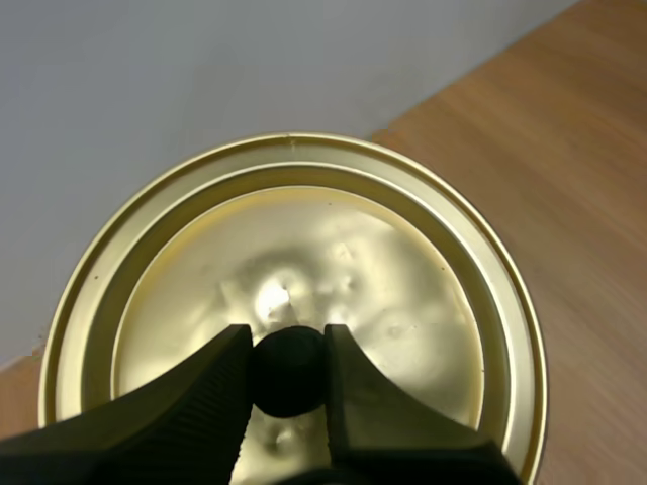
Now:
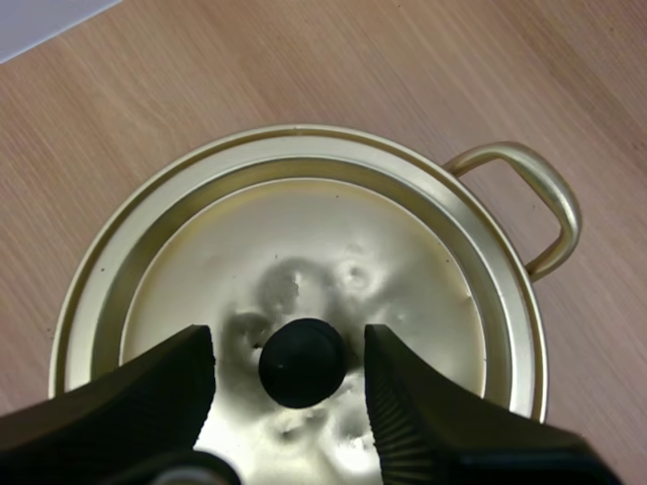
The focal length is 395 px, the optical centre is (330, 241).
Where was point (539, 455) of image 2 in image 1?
on the gripper
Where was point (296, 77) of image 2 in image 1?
hidden
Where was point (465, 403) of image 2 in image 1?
on the gripper
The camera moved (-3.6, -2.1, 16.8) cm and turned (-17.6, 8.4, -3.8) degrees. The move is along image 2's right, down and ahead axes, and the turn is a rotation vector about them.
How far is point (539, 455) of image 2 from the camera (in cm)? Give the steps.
In image 1: it moves with the camera, so can't triangulate
Depth by eye ≈ 4.9 cm
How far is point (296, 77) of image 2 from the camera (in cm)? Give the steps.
In image 1: hidden, so can't triangulate
Depth by eye ≈ 23.5 cm
